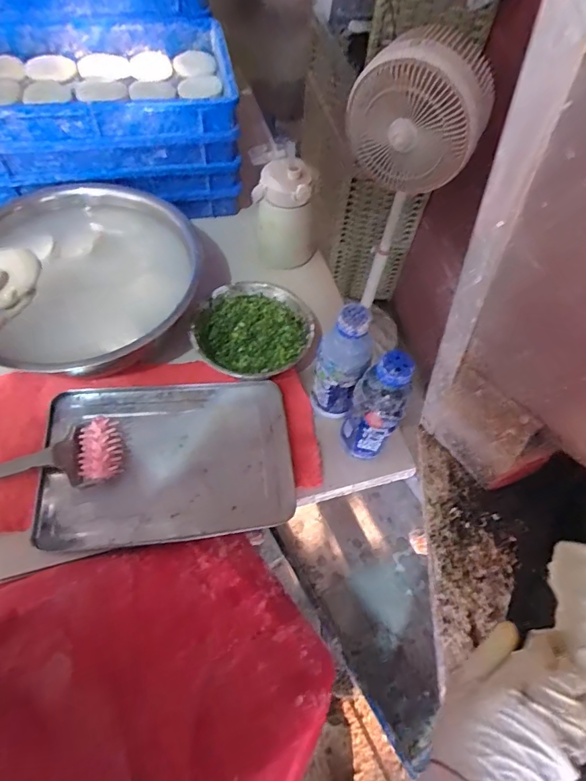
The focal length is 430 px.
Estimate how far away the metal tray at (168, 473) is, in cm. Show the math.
Edges: (41, 473), (291, 461)
True size ≈ 36.2 cm
Size in pixels = √((291 − 41)² + (473 − 461)²) = 250 px
Depth = focal length × true size ÷ size in pixels = 430 × 36.2 ÷ 250 = 62.3 cm
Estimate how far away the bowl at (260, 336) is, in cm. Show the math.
Edges: (189, 332), (316, 332)
True size ≈ 20.7 cm
Size in pixels = 316 − 189 = 127 px
Depth = focal length × true size ÷ size in pixels = 430 × 20.7 ÷ 127 = 70.1 cm
